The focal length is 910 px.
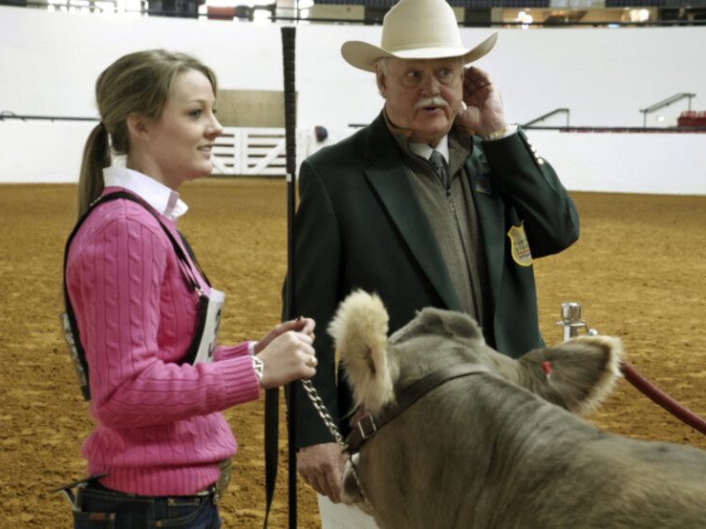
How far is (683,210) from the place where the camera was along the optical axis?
15.9 meters

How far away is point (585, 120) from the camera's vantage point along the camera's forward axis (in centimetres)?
2410

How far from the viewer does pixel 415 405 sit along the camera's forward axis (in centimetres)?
169

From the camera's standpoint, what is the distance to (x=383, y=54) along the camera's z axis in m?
2.57

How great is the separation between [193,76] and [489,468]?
0.99m

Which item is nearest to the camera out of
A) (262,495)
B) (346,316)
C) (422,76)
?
(346,316)

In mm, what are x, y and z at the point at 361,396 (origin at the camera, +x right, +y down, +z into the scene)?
(16, 240, 1644)

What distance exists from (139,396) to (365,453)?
46 centimetres

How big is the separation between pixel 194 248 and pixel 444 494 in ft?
29.2

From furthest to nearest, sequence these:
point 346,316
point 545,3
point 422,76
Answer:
point 545,3, point 422,76, point 346,316

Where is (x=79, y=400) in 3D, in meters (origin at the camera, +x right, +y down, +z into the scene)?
(-1.57, 0.78, 5.21)

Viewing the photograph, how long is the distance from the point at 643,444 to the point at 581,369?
12.5 inches

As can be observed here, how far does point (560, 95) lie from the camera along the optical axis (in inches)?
958

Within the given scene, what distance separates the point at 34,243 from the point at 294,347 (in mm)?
9656

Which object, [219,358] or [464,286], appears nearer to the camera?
[219,358]

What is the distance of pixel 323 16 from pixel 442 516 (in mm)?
27692

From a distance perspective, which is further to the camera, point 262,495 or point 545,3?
point 545,3

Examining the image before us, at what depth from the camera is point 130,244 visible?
1.70 m

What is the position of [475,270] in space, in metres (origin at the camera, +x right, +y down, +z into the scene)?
(0.34, 0.02, 2.50)

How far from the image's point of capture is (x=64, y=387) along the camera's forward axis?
5443mm

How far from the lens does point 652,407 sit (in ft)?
17.0

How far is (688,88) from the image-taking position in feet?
75.8

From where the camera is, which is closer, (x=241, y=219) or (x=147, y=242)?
(x=147, y=242)
